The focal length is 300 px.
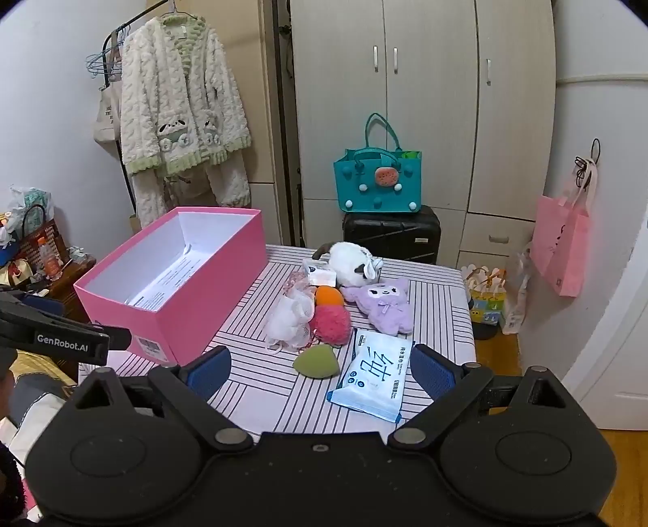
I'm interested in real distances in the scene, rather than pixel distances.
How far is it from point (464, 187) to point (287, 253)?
865 millimetres

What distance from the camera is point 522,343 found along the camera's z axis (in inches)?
43.99

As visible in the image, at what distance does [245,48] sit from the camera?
3.279 ft

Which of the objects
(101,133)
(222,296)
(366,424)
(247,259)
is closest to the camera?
(366,424)

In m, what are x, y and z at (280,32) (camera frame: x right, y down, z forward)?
(-0.175, -1.141, 1.028)

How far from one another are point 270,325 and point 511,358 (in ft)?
4.02

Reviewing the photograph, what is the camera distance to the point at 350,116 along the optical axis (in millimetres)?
1027

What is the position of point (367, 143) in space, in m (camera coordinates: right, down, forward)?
(0.187, -0.527, 1.066)

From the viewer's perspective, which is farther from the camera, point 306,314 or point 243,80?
point 243,80

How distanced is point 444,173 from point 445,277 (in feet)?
2.41

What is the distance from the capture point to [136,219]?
1.35m

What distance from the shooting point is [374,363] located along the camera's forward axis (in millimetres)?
350

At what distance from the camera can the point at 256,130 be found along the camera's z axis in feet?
4.05

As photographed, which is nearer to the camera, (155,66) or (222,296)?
(222,296)

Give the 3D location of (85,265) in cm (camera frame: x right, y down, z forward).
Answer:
(-90.6, -6.0, 91.2)

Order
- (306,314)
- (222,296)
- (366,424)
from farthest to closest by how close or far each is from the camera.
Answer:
1. (222,296)
2. (306,314)
3. (366,424)

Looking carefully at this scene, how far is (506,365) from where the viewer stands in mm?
1107

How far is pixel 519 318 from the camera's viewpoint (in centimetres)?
114.7

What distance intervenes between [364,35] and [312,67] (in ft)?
0.78

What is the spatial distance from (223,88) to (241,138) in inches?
9.46

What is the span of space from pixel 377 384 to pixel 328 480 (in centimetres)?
29.9

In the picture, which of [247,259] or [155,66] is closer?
[247,259]

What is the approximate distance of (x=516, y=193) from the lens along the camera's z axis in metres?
1.02
